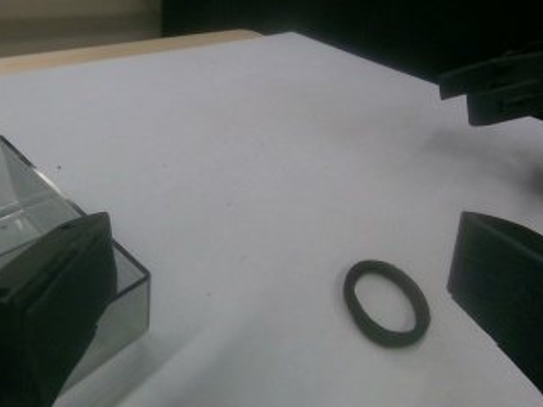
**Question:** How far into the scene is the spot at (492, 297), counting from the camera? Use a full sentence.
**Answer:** The spot at (492, 297) lies at roughly 0.083 m from the camera.

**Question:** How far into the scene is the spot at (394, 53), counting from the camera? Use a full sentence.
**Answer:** The spot at (394, 53) lies at roughly 0.804 m from the camera.

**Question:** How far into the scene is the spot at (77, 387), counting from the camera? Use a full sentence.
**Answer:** The spot at (77, 387) lies at roughly 0.133 m from the camera.

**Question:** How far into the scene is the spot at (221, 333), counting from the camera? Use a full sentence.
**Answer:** The spot at (221, 333) lies at roughly 0.164 m from the camera.

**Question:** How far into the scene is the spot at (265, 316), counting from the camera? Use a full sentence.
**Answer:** The spot at (265, 316) lies at roughly 0.176 m from the camera.

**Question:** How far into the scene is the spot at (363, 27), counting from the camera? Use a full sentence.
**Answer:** The spot at (363, 27) lies at roughly 0.834 m from the camera.

